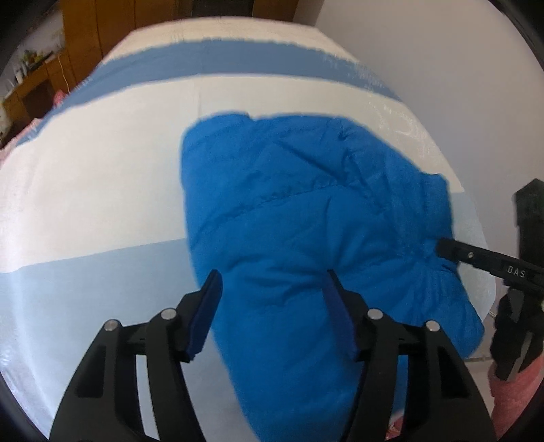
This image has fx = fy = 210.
Q1. Length of the straight line joining the bed at (102, 190) and the point at (101, 177)?
A1. 2.4cm

Q2. Can you tell me which is farther away, the bed at (102, 190) or the point at (237, 104)?
A2. The point at (237, 104)

Q3. I need to know if the point at (147, 166) is closer than 42cm to the camera. Reply YES or NO.
A3. YES

Q4. what is distance of the point at (183, 199) to the camera
A4. 21.1cm

Q5. Which sits in front relative to the camera, the point at (335, 288) or the point at (163, 238)?
A5. The point at (335, 288)

Q6. What's the depth to the point at (101, 177)?
A6. 19.9cm

Q7. How far does the point at (219, 58) lie from the point of view of this shot?
A7. 37.2cm

